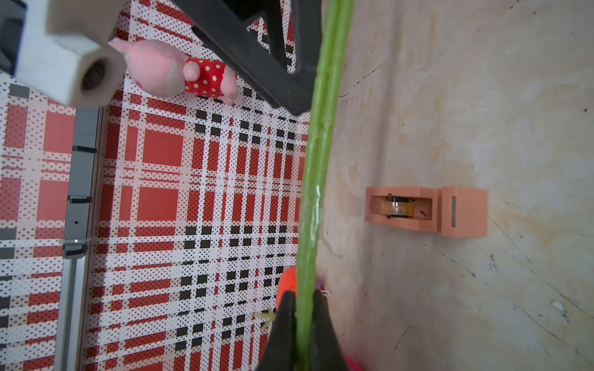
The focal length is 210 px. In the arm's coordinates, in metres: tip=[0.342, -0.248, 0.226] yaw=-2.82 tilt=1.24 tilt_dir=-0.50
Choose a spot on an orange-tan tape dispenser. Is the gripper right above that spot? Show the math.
Orange-tan tape dispenser: at (424, 212)
Going straight down, the gripper lands at: (518, 275)
Error right in the picture ~ -0.054 m
Error up in the picture ~ 0.059 m
Picture right, in the arm's axes = (cos(yaw), sin(yaw)) = (cos(-2.82), sin(-2.82)) = (-0.949, -0.316)
Picture up, in the arm's axes = (-sin(yaw), cos(yaw)) = (0.316, -0.949)
Move = error right * picture right + error up * picture up = -0.054 * (-0.949, -0.316) + 0.059 * (0.316, -0.949) = (0.070, -0.039) m
Target = tip + move = (0.342, -0.248) + (0.070, -0.039) = (0.412, -0.287) m
Length of the move = sqrt(0.070**2 + (-0.039)**2) = 0.080 m
Lined up (within 0.02 m)? 0.080 >= 0.02, so no
